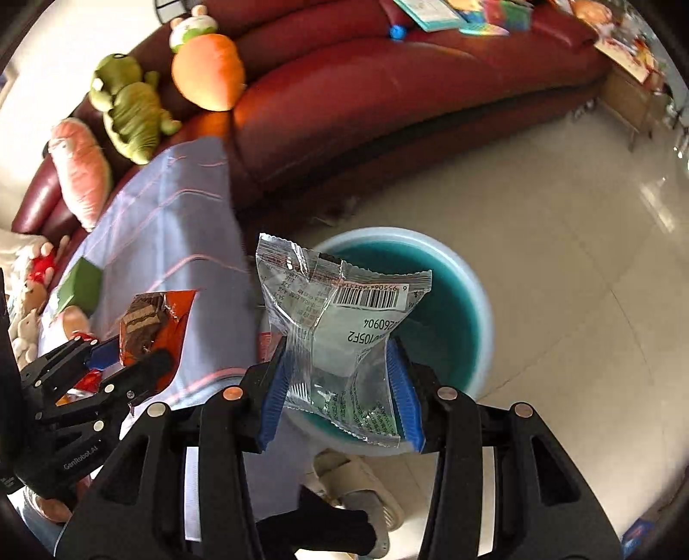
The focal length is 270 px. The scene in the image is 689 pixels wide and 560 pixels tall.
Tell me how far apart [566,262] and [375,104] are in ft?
2.27

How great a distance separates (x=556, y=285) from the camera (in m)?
0.57

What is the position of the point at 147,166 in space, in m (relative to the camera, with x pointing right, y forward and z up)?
(-0.471, 0.474, 0.273)

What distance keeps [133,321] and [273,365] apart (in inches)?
4.40

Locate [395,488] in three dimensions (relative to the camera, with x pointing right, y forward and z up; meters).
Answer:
(0.133, 0.481, -0.507)

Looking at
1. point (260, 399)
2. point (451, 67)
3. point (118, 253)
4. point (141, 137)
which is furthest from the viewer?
point (141, 137)

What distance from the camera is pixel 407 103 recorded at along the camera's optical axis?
1.630 ft

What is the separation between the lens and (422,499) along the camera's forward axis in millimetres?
451

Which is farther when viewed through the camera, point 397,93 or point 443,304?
point 397,93

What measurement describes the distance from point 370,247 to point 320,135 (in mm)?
354

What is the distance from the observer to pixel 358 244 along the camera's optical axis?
0.29 m

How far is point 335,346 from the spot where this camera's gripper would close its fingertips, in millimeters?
31

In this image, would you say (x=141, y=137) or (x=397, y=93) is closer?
(x=397, y=93)

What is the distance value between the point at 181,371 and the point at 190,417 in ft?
0.61

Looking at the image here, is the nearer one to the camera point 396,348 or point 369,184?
point 396,348

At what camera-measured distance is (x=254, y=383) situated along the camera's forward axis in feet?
0.27

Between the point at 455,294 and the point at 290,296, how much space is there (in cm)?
21.5

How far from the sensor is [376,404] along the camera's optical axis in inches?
4.03

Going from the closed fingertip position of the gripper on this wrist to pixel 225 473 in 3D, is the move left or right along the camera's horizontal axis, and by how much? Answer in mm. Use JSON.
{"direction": "left", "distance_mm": 26}

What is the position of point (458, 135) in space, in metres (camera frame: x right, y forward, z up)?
(0.342, 0.632, 0.414)

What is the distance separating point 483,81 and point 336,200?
551 millimetres

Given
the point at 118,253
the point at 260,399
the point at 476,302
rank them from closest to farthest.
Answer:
the point at 260,399, the point at 476,302, the point at 118,253

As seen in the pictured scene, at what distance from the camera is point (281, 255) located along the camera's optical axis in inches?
4.44

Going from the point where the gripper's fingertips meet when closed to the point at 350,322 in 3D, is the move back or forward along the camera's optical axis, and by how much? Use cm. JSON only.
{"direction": "back", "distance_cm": 3.1}

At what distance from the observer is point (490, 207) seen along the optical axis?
71.7 cm

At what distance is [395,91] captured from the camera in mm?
480

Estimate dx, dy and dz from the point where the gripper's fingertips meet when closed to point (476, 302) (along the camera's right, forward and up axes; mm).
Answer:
(125, 94, 14)
